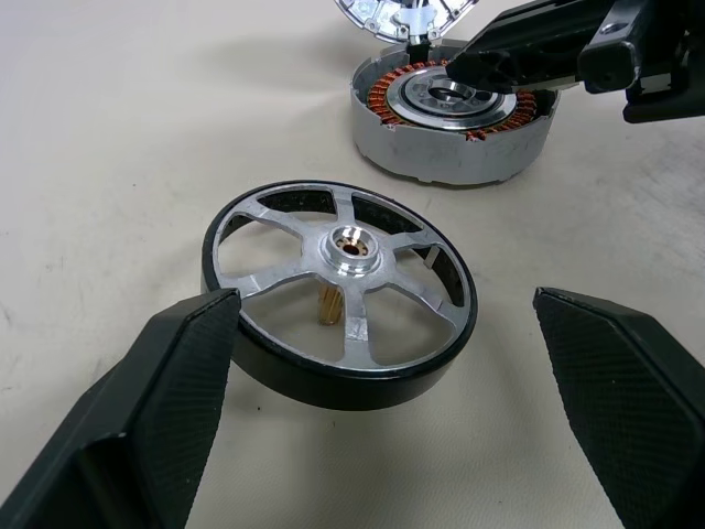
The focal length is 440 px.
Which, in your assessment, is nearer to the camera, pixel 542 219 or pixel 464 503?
pixel 464 503

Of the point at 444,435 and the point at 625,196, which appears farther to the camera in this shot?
the point at 625,196

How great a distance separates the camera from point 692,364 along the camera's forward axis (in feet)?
0.210

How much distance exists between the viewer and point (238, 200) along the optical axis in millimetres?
129

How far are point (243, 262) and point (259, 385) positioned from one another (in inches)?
1.75

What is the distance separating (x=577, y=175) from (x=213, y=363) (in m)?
0.178

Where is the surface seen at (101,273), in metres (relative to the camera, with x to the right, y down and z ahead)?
(-0.081, 0.002, 0.141)

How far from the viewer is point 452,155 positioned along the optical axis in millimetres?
175

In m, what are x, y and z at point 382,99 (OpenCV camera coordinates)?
(0.015, -0.078, 0.201)

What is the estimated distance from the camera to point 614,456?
0.073 metres

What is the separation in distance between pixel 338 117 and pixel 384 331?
0.419 ft

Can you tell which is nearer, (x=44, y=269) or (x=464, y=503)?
(x=464, y=503)

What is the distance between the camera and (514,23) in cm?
16.3

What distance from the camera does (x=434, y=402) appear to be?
11.6 centimetres

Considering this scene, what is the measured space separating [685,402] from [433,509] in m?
0.062

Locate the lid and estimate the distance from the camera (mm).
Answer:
[340, 292], 114 mm

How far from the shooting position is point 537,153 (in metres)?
0.188

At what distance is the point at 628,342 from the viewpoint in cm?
6.9
